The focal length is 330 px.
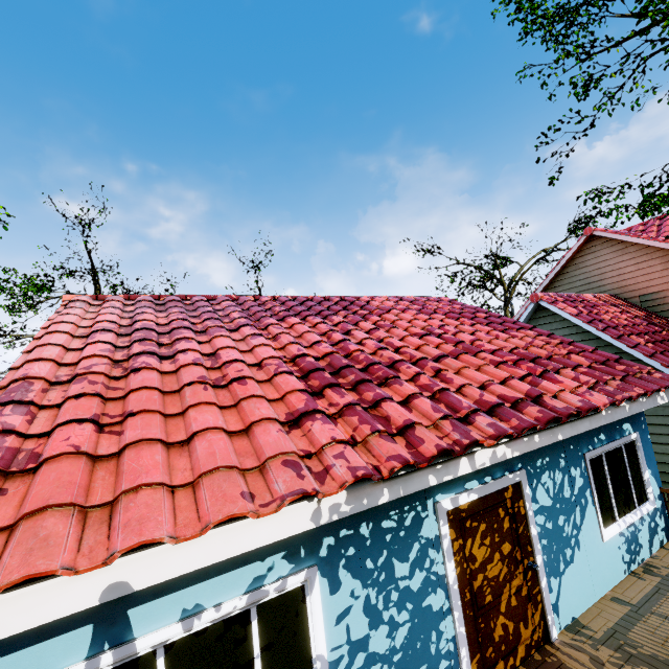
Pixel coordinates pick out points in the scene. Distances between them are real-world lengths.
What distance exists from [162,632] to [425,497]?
9.38 ft

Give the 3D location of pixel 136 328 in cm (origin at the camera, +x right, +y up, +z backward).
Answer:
(-315, 9, -532)

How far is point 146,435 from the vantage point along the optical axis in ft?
9.93

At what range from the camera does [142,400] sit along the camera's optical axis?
139 inches

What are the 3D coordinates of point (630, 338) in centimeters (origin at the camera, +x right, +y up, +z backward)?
(858, -11, -969)

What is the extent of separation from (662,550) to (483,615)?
15.4 feet

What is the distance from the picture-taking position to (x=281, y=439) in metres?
3.24

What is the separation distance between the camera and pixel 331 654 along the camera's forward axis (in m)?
3.22

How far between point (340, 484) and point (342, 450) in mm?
384

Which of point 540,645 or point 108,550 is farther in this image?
point 540,645

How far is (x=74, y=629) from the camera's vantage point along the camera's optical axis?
2428mm

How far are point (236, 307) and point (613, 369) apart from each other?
7588 millimetres

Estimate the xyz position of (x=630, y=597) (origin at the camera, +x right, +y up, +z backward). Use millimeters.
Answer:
(4558, -4043, -5145)

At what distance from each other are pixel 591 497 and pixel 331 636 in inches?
192

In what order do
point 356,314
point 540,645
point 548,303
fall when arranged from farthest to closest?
1. point 548,303
2. point 356,314
3. point 540,645

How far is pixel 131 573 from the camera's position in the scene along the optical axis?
2143 mm

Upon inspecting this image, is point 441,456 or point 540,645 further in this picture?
point 540,645

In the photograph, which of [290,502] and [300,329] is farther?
[300,329]

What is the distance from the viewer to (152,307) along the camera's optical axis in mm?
6566

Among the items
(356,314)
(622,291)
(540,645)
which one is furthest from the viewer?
(622,291)

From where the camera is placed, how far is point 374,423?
12.1 ft

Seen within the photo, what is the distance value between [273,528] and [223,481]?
0.54 metres

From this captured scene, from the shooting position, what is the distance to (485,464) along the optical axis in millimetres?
3732
